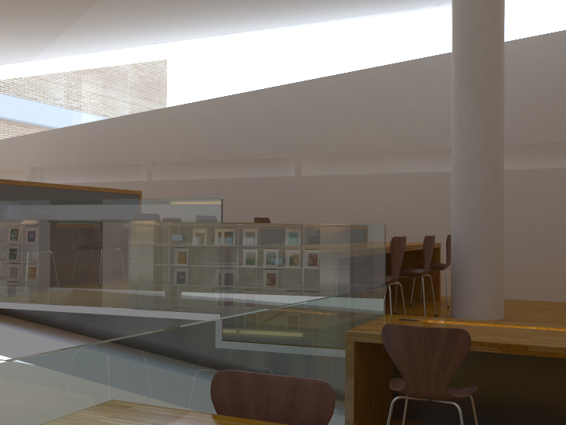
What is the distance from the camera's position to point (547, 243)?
720 centimetres

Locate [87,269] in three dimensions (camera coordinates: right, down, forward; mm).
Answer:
(-1400, 405, 4873)

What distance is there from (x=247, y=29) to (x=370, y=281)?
17.6 ft

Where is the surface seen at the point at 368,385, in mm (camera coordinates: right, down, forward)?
(451, 916, 3621)

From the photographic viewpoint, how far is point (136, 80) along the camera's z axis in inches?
377

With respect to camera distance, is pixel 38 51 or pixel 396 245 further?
pixel 38 51

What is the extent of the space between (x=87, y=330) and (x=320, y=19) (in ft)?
16.0

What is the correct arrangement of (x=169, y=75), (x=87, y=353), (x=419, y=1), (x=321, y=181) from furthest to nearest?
(x=169, y=75), (x=321, y=181), (x=419, y=1), (x=87, y=353)

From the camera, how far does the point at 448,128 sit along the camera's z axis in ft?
25.1

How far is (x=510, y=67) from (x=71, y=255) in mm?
5021

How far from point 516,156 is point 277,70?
10.1 feet

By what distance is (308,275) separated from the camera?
431 cm

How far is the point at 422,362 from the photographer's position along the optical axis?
299cm

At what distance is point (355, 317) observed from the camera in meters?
3.73

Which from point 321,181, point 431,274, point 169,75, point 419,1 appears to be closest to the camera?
point 431,274

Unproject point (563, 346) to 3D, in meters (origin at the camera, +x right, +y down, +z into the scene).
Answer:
(1.23, 0.59, 3.04)

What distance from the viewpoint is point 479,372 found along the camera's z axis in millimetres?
3863

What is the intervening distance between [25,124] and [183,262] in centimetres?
687

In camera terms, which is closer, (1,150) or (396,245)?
(396,245)

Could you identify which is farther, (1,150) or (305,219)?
(1,150)

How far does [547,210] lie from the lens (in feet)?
23.7

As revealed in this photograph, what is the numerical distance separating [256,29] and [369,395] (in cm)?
605

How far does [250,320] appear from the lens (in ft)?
9.11
